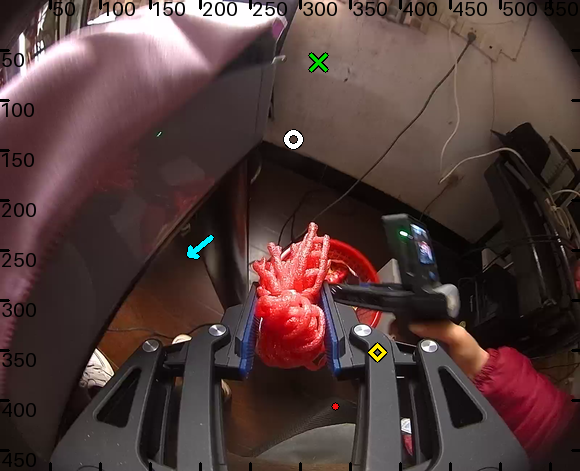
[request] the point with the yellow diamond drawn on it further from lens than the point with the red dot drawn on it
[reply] No
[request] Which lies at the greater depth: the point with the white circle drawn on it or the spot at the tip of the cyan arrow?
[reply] point with the white circle drawn on it
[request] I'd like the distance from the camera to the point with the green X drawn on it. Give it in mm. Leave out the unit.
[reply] 693
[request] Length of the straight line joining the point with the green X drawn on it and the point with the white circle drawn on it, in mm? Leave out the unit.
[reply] 404
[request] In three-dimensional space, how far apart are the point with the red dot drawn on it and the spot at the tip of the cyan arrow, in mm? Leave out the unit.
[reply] 793
